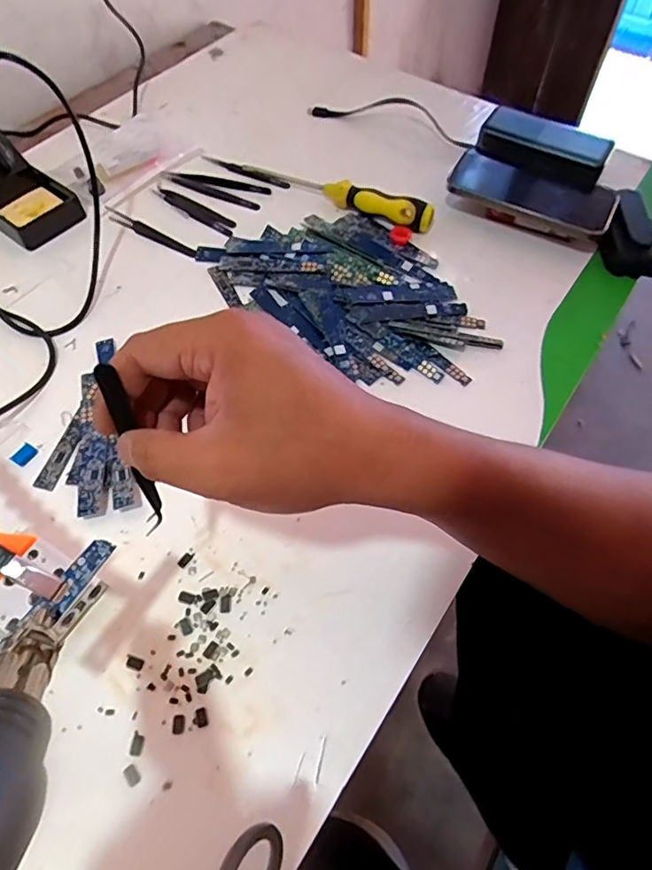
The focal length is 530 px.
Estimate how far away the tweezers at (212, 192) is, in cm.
57.1
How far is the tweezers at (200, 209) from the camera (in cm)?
55.1
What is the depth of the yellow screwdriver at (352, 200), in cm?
54.5
